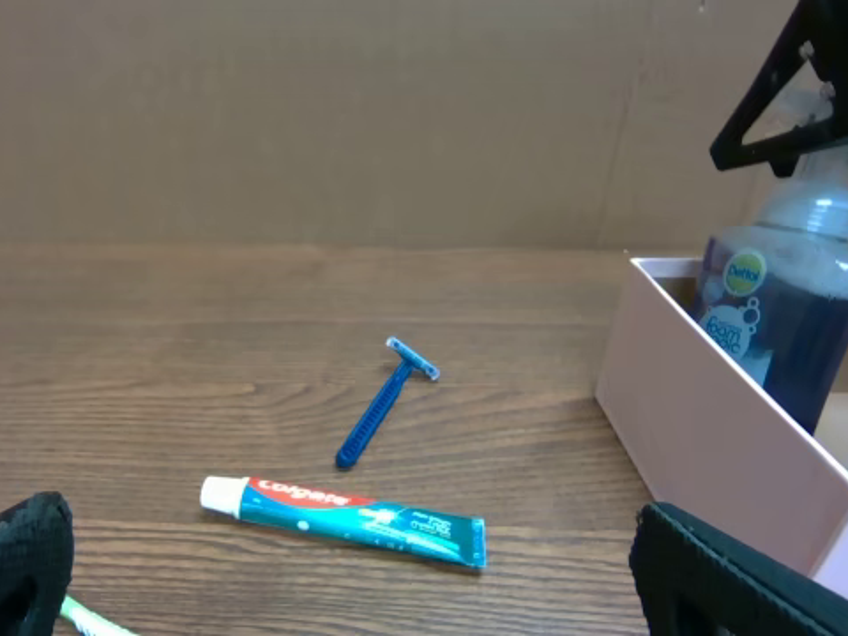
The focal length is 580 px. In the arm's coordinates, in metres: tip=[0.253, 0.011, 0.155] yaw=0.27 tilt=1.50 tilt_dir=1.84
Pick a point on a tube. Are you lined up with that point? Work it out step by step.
Tube: at (393, 527)
Where the gripper would land if lowered vertically: below the picture
Error right in the picture ≈ 0.019 m
Error up in the picture ≈ 0.125 m
Picture right, in the arm's axes = (cos(yaw), sin(yaw)) = (cos(0.27), sin(0.27)) = (0.964, 0.267)
Picture up, in the arm's axes = (-sin(yaw), cos(yaw)) = (-0.267, 0.964)
Move = error right · picture right + error up · picture up = 0.019 · (0.964, 0.267) + 0.125 · (-0.267, 0.964) = (-0.015, 0.126) m
Goal = tip + move = (0.253, 0.011) + (-0.015, 0.126) = (0.238, 0.137) m
Length of the move = √((-0.015)² + 0.126²) = 0.127 m
Lined up (within 0.02 m)? 0.127 ≥ 0.02, so no
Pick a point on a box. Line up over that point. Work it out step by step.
Box: at (808, 495)
Where the gripper would land if lowered vertically: below the picture
Error right in the picture ≈ 0.162 m
Error up in the picture ≈ 0.080 m
Picture right, in the arm's axes = (cos(yaw), sin(yaw)) = (cos(0.27), sin(0.27)) = (0.964, 0.267)
Picture up, in the arm's axes = (-sin(yaw), cos(yaw)) = (-0.267, 0.964)
Move = error right · picture right + error up · picture up = 0.162 · (0.964, 0.267) + 0.080 · (-0.267, 0.964) = (0.135, 0.120) m
Goal = tip + move = (0.253, 0.011) + (0.135, 0.120) = (0.388, 0.131) m
Length of the move = √(0.135² + 0.120²) = 0.181 m
Lined up already (within 0.02 m)? 0.181 ≥ 0.02, so no
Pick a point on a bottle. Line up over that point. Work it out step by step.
Bottle: at (788, 283)
Where the gripper would land if lowered vertically: below the picture
Error right in the picture ≈ 0.197 m
Error up in the picture ≈ 0.169 m
Picture right, in the arm's axes = (cos(yaw), sin(yaw)) = (cos(0.27), sin(0.27)) = (0.964, 0.267)
Picture up, in the arm's axes = (-sin(yaw), cos(yaw)) = (-0.267, 0.964)
Move = error right · picture right + error up · picture up = 0.197 · (0.964, 0.267) + 0.169 · (-0.267, 0.964) = (0.145, 0.216) m
Goal = tip + move = (0.253, 0.011) + (0.145, 0.216) = (0.398, 0.227) m
Length of the move = √(0.145² + 0.216²) = 0.260 m
Lined up already (within 0.02 m)? 0.260 ≥ 0.02, so no
